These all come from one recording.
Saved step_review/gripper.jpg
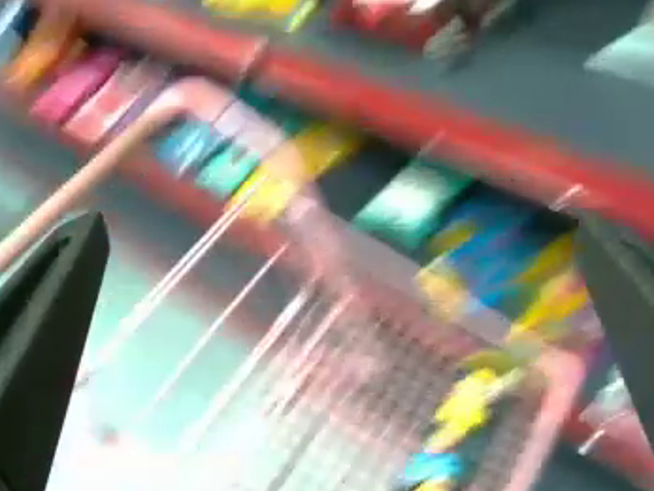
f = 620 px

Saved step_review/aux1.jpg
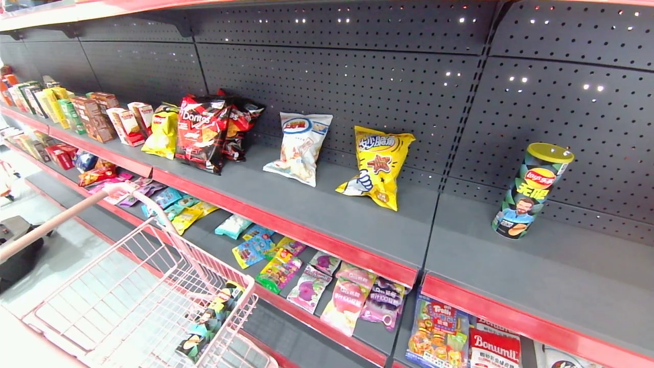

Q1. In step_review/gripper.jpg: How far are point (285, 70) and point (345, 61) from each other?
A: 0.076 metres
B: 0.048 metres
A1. A

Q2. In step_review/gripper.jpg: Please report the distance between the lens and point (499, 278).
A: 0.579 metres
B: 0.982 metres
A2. B

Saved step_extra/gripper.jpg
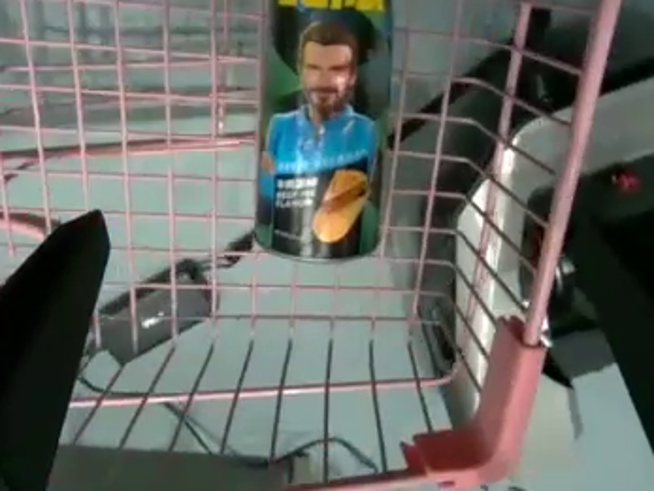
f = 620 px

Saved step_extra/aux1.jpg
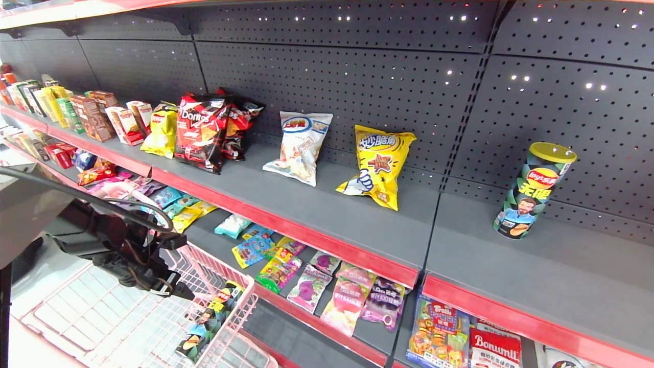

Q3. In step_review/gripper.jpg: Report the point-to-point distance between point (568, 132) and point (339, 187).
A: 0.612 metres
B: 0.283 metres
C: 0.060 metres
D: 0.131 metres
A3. A

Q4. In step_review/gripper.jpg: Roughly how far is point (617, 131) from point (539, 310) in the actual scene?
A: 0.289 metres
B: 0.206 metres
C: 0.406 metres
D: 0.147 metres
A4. C

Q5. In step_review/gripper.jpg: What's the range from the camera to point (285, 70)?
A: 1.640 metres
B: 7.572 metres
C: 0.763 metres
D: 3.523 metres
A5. C

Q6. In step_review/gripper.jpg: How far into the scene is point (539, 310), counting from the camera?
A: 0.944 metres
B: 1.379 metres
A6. A

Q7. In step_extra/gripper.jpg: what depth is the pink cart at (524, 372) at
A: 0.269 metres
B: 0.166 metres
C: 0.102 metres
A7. A

